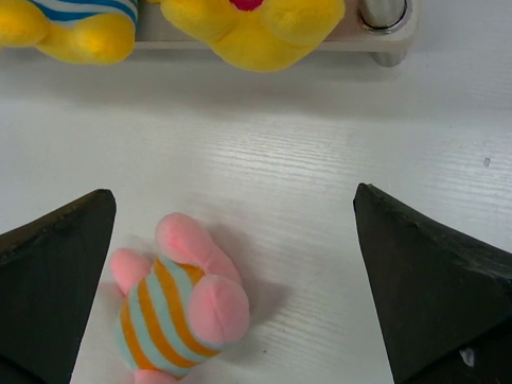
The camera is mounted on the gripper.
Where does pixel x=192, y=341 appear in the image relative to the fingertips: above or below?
below

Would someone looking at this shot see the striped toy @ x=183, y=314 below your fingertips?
yes

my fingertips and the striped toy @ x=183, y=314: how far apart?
0.14 m

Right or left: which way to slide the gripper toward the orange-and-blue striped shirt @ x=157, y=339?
left

